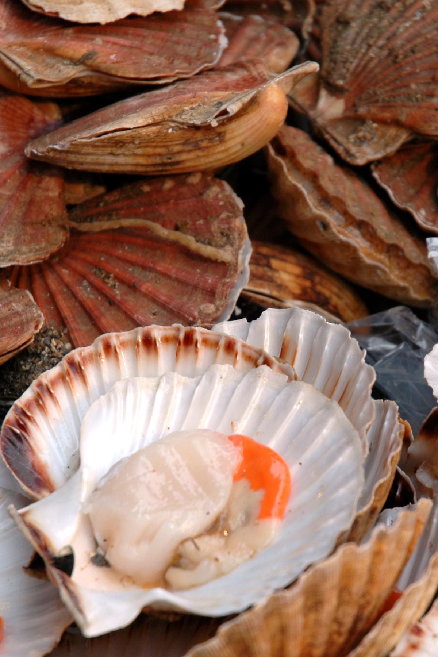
Camera distance of the orange scallop roe at 264,475? Reply in plain English. -> Along the camera's viewing axis, the orange scallop roe at 264,475 is 296 mm out.
Give the depth of the red scallop shell at 144,260 relative to the camera. Reply in plain English. -> From the lens, the red scallop shell at 144,260 is about 387 mm away.
Distance of the brown scallop shell at 179,125 from the lens? Reply in plain English. -> The z-distance from the camera to the brown scallop shell at 179,125 is 350 mm.
Quick one: depth of the spot at pixel 418,460? Reply in plain English. -> The z-distance from the camera to the spot at pixel 418,460 is 329 mm.
Determine whether the spot at pixel 386,63 is located at a distance greater than 1000 mm from the camera. (yes/no) -> No.
depth from camera for the spot at pixel 421,42
Reply in plain English. -> The distance between the lens and the spot at pixel 421,42 is 419 mm.
